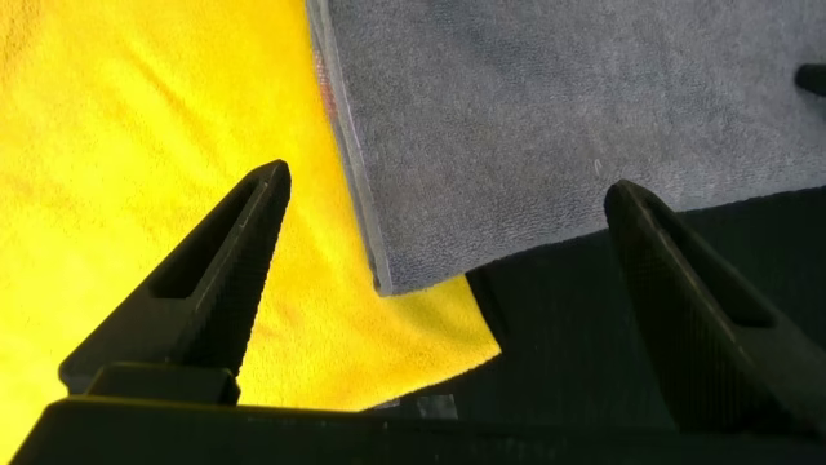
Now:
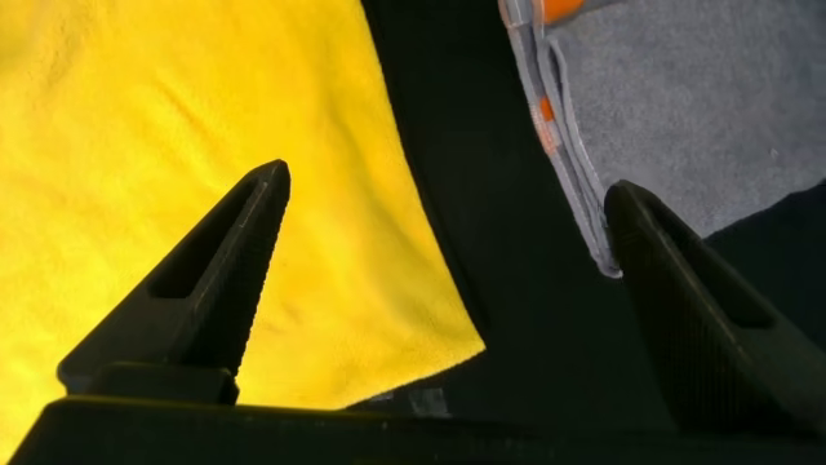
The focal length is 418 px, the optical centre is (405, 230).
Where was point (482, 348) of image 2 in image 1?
[497, 352]
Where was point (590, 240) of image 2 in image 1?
hidden
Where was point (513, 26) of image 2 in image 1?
out of view
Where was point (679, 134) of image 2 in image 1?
[721, 116]
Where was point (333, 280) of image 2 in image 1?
[334, 280]
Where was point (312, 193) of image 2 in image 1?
[310, 182]
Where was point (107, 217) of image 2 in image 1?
[81, 210]
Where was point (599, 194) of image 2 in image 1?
hidden
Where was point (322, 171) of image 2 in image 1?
[320, 157]
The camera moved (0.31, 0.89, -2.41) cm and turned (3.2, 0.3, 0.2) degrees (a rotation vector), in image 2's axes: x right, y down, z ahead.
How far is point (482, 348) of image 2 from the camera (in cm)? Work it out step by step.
Same point in image 1: (497, 352)
Lens distortion: small
Without the rotation = (497, 352) rotated by (-3.2, -0.3, -0.2) degrees = (497, 377)
Shift in y = 377 - 348 = 29 px
Pixels from centre = 377 - 230 = 147 px
Depth = (focal length * move down - pixels from centre * move ahead) / shift = (418 * 0.89 - 147 * (-2.41)) / 29 = (372.02 - (-354.27)) / 29 = 726.29 / 29 = 25.0 cm
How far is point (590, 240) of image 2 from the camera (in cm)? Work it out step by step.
Same point in image 1: hidden, so can't triangulate
Estimated depth ≈ 24.8 cm
